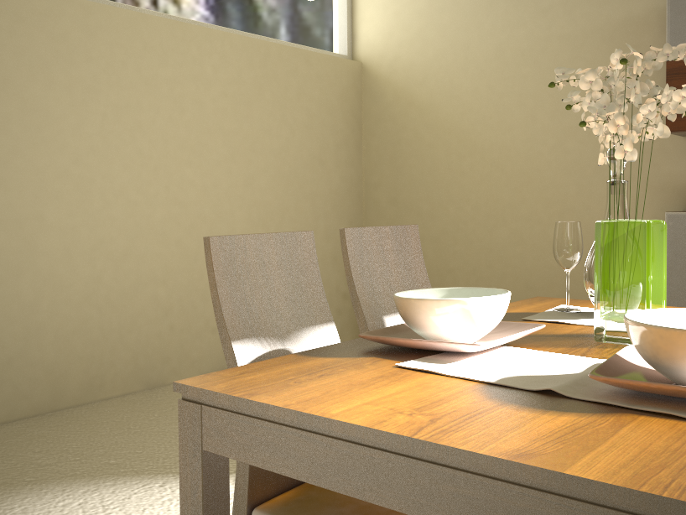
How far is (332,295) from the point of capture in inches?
224

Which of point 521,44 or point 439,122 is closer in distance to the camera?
point 521,44

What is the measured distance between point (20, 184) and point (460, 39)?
10.5 feet

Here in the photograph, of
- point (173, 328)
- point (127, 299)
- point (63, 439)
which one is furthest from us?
point (173, 328)

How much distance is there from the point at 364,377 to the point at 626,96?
32.9 inches

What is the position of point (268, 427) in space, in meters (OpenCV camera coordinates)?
(-0.11, 0.25, 1.10)

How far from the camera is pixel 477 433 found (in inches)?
37.5

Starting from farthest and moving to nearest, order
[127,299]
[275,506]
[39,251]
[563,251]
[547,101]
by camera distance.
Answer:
[547,101] > [127,299] > [39,251] > [563,251] > [275,506]

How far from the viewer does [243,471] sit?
1.51 m

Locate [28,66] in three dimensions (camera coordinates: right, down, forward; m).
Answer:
(-1.60, -0.97, 3.70)

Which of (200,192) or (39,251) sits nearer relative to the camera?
(39,251)

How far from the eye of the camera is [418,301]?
143 centimetres

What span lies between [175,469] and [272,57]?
302cm

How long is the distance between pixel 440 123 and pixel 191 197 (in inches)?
77.7

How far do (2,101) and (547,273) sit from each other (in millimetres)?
3481

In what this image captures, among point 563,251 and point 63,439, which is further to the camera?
point 63,439

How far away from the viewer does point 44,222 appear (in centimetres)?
380

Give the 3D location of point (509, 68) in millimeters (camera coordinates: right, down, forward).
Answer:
(1136, -1293, 5096)

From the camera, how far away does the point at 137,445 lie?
3.36m

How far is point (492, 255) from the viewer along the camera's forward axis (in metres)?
5.27

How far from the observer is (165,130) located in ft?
14.4

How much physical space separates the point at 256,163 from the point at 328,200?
80cm

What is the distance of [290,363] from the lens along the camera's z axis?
1.36 m
